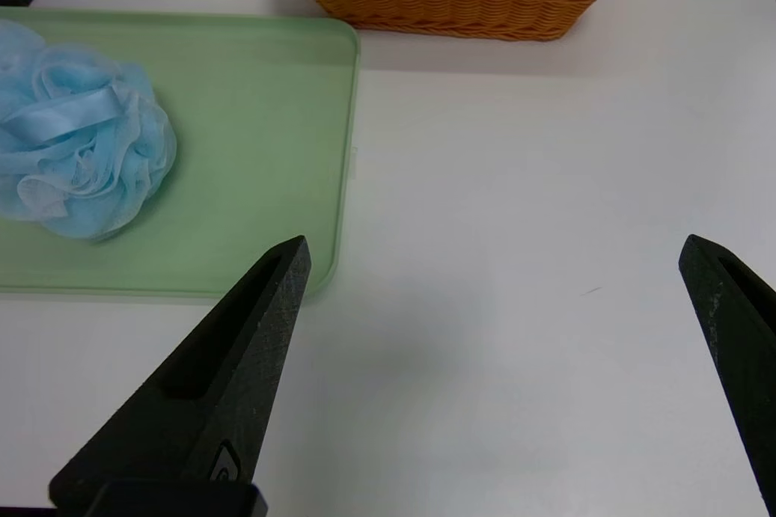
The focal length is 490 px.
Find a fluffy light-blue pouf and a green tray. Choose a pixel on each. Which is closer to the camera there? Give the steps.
Fluffy light-blue pouf: pixel (57, 141), depth ~ 29.6 cm
Green tray: pixel (268, 150), depth ~ 40.7 cm
Comparison: 29.6 < 40.7
Closer to the camera: fluffy light-blue pouf
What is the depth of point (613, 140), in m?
0.419
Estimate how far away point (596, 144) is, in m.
0.418
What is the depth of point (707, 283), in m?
0.108
